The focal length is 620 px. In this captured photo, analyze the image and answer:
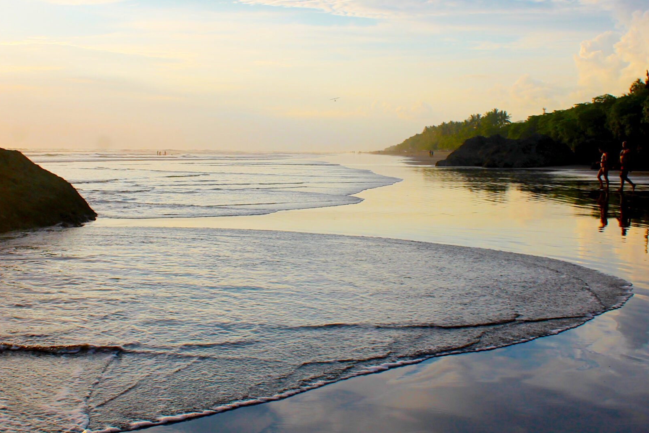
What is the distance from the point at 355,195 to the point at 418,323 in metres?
16.4

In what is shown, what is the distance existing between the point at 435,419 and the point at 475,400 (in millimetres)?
403

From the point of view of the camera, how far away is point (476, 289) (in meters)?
6.92

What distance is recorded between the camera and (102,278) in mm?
6850

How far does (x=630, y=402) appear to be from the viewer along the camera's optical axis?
12.5 ft

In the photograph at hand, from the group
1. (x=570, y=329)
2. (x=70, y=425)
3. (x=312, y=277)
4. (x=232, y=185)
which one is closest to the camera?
(x=70, y=425)

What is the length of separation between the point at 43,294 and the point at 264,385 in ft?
10.5

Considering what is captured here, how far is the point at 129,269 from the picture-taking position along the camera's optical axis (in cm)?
742

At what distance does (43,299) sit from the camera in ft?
19.2

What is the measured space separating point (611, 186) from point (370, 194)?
13.4 m

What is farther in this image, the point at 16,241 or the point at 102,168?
the point at 102,168

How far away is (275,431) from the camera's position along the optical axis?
334cm

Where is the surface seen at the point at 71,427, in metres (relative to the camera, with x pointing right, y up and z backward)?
(-1.34, -1.12, -3.22)

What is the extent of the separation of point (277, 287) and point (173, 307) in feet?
4.41

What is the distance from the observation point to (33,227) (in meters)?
11.3

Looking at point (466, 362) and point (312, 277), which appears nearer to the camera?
point (466, 362)

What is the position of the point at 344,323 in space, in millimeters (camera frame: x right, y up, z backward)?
(159, -917, -5394)

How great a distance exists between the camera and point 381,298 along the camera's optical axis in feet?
21.1

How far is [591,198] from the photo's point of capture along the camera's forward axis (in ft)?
71.1

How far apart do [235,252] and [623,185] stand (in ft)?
82.6

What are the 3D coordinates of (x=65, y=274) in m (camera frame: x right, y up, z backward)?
(-3.01, -0.68, -7.03)

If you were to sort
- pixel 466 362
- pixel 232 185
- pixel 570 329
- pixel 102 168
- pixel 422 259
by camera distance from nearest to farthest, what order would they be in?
pixel 466 362 < pixel 570 329 < pixel 422 259 < pixel 232 185 < pixel 102 168

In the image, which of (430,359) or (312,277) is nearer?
(430,359)
